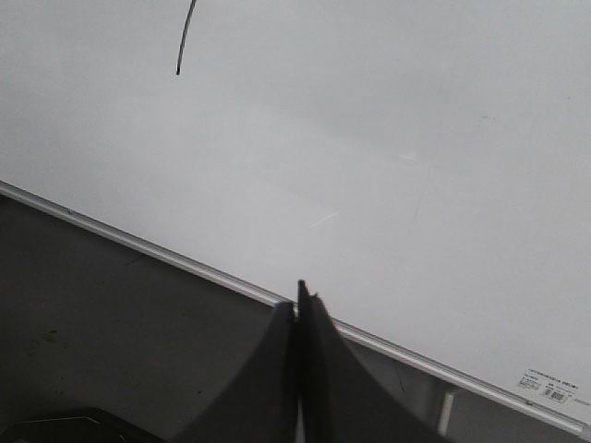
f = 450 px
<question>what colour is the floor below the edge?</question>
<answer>the floor is dark grey.</answer>
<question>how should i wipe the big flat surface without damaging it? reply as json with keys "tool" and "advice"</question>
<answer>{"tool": "soft cloth", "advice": "wipe gently with light pressure and avoid scraping the surface or peeling the sticker"}</answer>
<question>The small label seen at (546, 386) to point (94, 44), how far? Reply in plain English.</question>
<answer>Roughly 53.3 cm.</answer>
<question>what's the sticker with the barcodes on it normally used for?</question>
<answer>identifying or tracking a product</answer>
<question>What's the camera depth reading for the small label seen at (546, 386)? Reply in plain English.</question>
<answer>44.0 cm from the camera.</answer>
<question>what depth is point (173, 188) at
Reply in plain English.</question>
<answer>About 47.0 cm from the camera.</answer>
